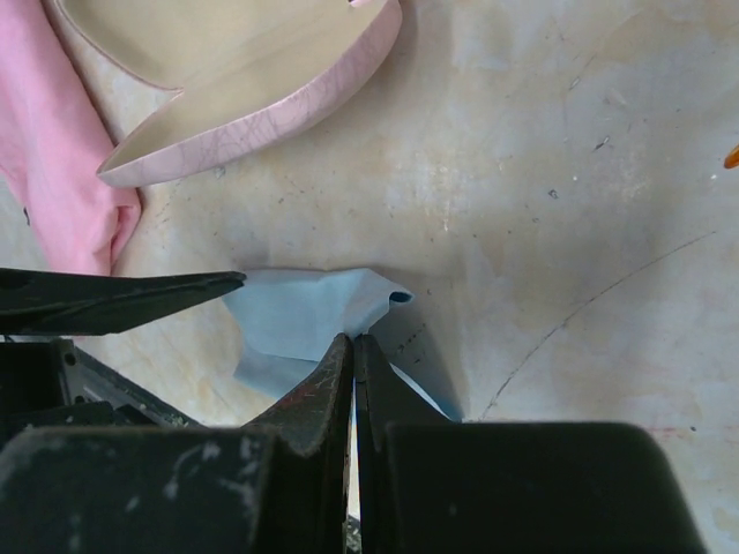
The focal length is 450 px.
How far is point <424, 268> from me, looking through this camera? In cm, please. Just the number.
16.0
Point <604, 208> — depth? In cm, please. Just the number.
12.0
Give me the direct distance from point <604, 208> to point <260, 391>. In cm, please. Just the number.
18.6
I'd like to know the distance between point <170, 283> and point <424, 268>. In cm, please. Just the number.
10.1
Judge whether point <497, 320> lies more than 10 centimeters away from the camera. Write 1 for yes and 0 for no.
1
